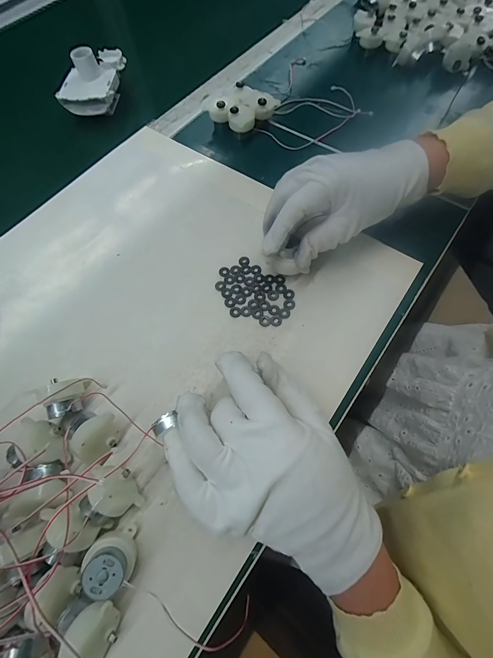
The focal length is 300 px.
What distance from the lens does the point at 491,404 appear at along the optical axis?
0.782 feet

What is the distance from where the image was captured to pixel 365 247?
306 millimetres

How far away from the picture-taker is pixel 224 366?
223 millimetres

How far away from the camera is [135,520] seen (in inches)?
8.47

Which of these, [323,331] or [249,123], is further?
[249,123]

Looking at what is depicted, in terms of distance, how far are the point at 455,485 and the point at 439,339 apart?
23.5cm

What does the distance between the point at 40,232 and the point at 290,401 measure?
320 millimetres

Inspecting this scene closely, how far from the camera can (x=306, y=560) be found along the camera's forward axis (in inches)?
7.50

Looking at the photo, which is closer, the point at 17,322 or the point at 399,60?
the point at 17,322

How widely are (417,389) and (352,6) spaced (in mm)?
623

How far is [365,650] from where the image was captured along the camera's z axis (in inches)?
7.67

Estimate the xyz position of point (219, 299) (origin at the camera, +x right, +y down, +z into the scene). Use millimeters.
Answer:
(-26, -29, 288)

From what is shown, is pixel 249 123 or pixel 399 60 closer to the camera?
pixel 249 123

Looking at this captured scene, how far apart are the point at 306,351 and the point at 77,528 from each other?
0.679ft

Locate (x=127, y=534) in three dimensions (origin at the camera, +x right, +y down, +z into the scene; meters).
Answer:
(-0.082, 0.142, 0.207)

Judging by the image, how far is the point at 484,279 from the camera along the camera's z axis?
1.010m

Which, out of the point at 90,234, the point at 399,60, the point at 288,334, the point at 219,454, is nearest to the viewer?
the point at 219,454

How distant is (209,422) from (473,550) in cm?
18.4

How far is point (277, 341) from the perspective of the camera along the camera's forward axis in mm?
269

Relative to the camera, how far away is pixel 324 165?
0.245m

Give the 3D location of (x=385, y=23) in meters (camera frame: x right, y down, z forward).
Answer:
(0.195, -0.430, 0.422)

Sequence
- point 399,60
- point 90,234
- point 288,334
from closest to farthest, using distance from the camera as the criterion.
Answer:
point 288,334, point 90,234, point 399,60

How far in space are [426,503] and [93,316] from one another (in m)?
0.328
